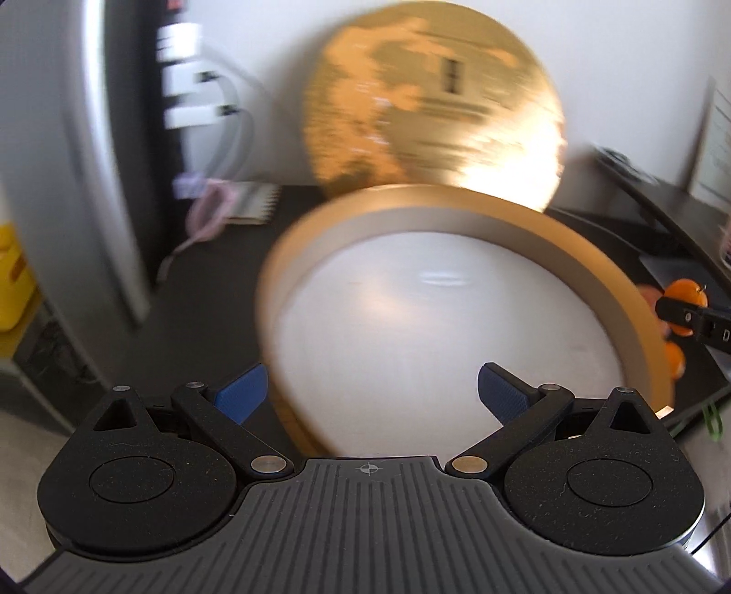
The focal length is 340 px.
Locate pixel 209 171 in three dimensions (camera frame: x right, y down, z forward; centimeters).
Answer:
(-27.2, -19.3, 49.7)

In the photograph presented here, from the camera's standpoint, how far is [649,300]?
0.311 m

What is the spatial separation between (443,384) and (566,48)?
0.562m

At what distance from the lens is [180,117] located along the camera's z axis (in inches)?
13.36

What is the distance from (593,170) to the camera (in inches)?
21.91

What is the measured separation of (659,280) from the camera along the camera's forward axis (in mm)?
462

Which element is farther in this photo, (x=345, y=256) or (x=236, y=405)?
(x=345, y=256)

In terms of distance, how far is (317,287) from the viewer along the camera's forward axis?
338 millimetres

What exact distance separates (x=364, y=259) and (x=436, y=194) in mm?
120

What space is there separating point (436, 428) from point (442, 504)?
0.207 meters

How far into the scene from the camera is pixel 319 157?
0.393 m

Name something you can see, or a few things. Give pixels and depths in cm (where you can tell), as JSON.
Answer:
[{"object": "power strip", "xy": [182, 77], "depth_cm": 30.8}, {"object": "framed document", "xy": [717, 145]}]

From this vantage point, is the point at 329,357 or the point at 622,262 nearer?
the point at 329,357

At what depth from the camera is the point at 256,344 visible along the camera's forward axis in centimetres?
29.9

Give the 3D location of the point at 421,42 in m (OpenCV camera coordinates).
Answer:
(0.059, -0.311, 0.349)

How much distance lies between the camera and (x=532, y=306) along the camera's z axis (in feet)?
1.148

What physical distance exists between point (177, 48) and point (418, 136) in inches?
12.72

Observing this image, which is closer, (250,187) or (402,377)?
(402,377)
